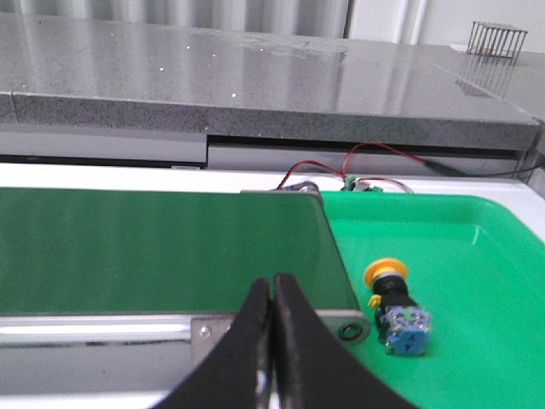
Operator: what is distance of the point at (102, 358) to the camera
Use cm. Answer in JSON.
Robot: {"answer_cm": 26.9}
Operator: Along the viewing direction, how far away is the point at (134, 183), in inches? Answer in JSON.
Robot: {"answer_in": 21.0}
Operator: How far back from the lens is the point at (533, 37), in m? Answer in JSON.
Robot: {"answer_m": 1.166}
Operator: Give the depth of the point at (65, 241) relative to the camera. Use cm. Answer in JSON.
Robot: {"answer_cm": 31.1}
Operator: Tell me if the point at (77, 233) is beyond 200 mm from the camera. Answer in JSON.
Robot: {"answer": true}
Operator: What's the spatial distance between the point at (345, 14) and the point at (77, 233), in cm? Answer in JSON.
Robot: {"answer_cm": 99.4}
